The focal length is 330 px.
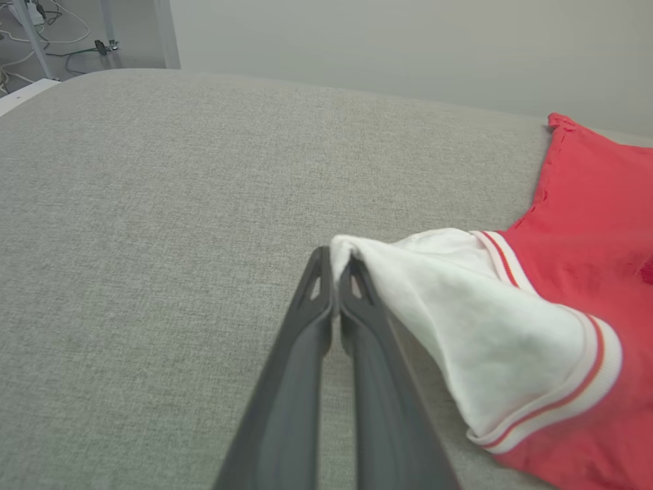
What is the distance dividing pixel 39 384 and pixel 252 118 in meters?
0.246

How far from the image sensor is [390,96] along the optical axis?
376mm

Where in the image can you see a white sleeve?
(432,299)

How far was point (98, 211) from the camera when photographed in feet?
0.681

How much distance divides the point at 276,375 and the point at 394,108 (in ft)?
1.130

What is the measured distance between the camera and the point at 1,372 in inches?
5.63

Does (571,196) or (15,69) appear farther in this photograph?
(15,69)

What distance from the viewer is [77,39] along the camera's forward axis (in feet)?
4.423

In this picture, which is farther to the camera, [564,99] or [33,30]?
[33,30]

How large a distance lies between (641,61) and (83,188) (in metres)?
0.795

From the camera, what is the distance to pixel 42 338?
0.154 meters

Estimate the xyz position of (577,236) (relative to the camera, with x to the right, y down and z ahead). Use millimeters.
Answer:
(176, -6, 230)

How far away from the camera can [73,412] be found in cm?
13.8

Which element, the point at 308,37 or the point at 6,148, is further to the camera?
the point at 308,37

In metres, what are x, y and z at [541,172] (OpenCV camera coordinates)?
(0.186, -0.063, 0.283)

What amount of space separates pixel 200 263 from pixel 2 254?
113mm

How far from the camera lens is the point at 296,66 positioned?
23.29 inches

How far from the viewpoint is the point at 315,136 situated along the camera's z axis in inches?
11.29
